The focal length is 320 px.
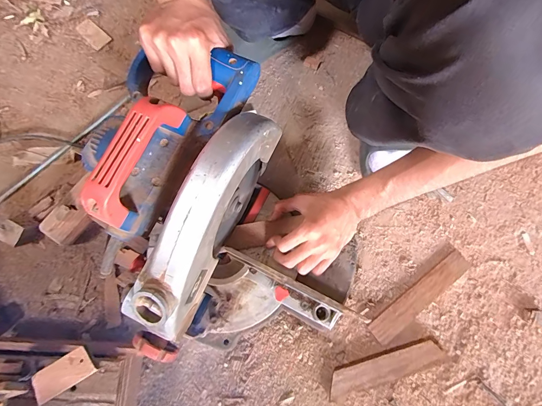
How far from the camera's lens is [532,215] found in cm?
53.5

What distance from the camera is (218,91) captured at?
35.3 centimetres

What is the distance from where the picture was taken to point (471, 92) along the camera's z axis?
0.161 metres

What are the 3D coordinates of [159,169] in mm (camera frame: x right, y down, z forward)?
(-115, -35, 325)

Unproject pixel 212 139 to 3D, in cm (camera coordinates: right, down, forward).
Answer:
(-5.6, -6.2, 30.4)

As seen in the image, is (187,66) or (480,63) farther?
(187,66)

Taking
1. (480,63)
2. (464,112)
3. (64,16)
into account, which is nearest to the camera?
(480,63)

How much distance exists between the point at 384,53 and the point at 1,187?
2.111ft

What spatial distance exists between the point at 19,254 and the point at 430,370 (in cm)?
65.5

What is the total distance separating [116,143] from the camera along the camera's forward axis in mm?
273

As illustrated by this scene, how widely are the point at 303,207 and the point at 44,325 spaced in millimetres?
431

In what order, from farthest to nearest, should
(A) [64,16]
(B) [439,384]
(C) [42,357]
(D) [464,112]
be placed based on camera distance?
(A) [64,16], (B) [439,384], (C) [42,357], (D) [464,112]

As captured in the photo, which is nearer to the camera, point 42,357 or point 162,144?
point 162,144

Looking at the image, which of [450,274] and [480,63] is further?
[450,274]

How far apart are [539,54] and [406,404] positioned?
0.480 m

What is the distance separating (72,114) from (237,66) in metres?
0.409

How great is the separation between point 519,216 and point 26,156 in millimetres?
852

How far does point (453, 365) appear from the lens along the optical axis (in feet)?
1.554

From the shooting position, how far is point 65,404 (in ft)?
1.249

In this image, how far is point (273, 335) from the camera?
481mm

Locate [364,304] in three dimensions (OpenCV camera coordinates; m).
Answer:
(0.143, 0.154, 0.494)

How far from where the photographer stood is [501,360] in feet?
1.561

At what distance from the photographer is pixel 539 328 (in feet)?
1.588
